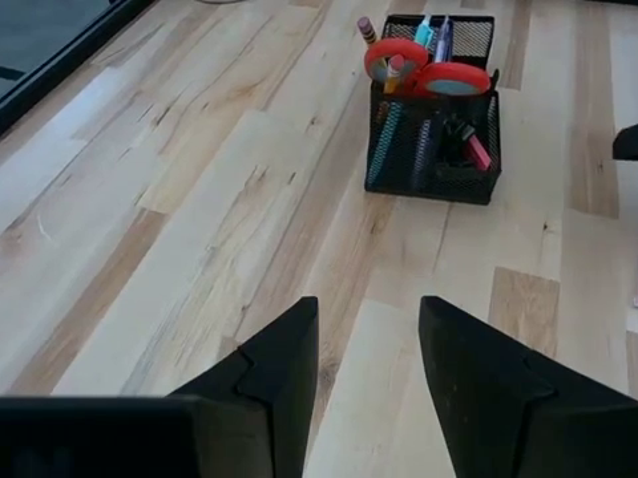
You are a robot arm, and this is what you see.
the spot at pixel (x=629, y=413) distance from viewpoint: 4cm
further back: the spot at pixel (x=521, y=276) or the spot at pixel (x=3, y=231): the spot at pixel (x=3, y=231)
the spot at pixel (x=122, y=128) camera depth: 44cm
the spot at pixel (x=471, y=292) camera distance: 31cm
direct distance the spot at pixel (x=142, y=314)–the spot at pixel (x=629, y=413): 32cm
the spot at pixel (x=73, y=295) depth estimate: 33cm
